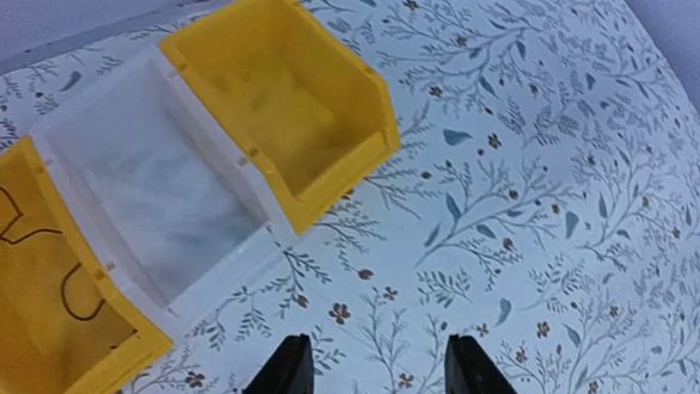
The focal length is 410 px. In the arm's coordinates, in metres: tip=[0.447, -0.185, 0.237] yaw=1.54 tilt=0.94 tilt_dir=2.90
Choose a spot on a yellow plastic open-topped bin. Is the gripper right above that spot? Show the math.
Yellow plastic open-topped bin: pixel (301, 104)
Going straight down, the gripper lands at: (300, 340)
Gap right in the picture ≈ -0.014 m
Gap up in the picture ≈ 0.212 m
Picture right, in the arm's axes = (cos(yaw), sin(yaw)) = (cos(1.54), sin(1.54)) = (0.031, 1.000)
Picture up, in the arm's axes = (-sin(yaw), cos(yaw)) = (-1.000, 0.031)
Move = gap right × picture right + gap up × picture up = -0.014 × (0.031, 1.000) + 0.212 × (-1.000, 0.031) = (-0.212, -0.007) m
New position = tip + move = (0.447, -0.185) + (-0.212, -0.007) = (0.235, -0.192) m
Length of the move = √((-0.212)² + (-0.007)²) = 0.212 m
Lined up (within 0.02 m)? 0.212 ≥ 0.02, so no
